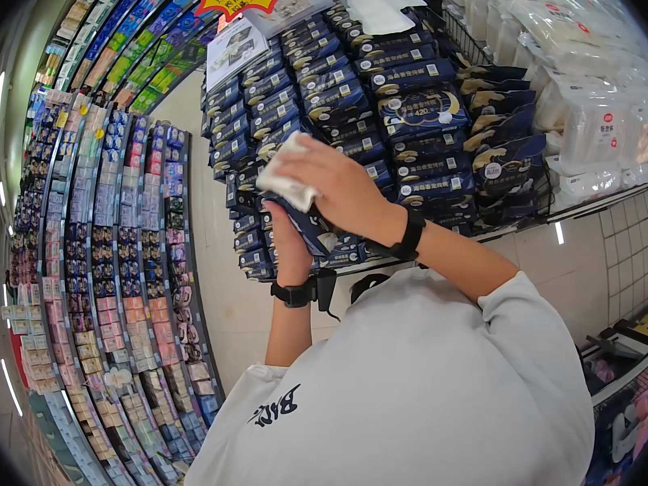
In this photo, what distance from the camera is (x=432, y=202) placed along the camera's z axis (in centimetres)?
48.5

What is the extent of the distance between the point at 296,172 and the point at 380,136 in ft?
0.91

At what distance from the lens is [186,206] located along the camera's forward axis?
7.933 feet

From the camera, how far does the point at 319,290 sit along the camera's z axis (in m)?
0.40

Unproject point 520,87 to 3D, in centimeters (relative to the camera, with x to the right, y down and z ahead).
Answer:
(47.3, -37.2, 36.4)

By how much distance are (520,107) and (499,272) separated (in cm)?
42.4

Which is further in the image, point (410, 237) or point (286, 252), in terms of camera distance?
point (286, 252)

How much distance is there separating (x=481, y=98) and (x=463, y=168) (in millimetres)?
168

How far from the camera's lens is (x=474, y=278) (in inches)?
11.50

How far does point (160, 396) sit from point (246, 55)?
8.395 ft

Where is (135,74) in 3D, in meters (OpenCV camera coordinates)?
(-3.498, -3.133, 2.795)

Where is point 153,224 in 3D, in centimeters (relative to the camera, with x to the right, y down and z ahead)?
(-167.3, -18.1, 203.0)

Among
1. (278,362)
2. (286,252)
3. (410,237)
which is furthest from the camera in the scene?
(278,362)

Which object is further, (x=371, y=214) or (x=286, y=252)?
(x=286, y=252)

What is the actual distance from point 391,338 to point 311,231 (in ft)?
0.58

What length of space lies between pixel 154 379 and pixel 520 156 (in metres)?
2.75

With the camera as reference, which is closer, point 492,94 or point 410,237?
point 410,237

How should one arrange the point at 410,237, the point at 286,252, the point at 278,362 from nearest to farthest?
1. the point at 410,237
2. the point at 286,252
3. the point at 278,362

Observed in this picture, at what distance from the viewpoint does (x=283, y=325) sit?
1.269 feet

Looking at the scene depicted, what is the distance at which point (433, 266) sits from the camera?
0.987 feet

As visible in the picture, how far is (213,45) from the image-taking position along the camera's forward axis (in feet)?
1.95

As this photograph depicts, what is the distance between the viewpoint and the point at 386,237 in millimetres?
299

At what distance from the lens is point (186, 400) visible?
185.4 cm
